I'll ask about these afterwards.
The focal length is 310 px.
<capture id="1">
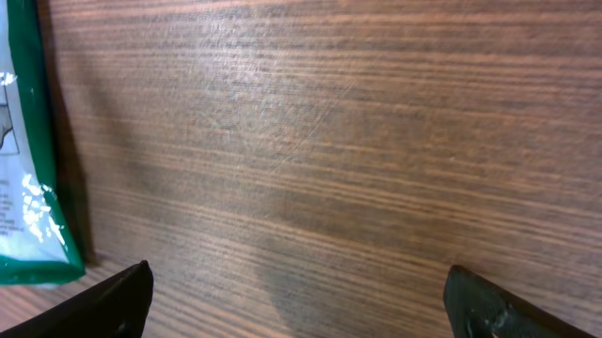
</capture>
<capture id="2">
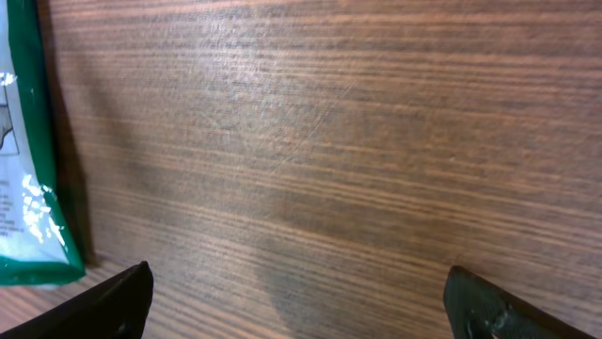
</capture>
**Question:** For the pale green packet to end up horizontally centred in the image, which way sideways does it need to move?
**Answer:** right

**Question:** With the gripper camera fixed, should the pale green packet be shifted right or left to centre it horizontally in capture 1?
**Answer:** right

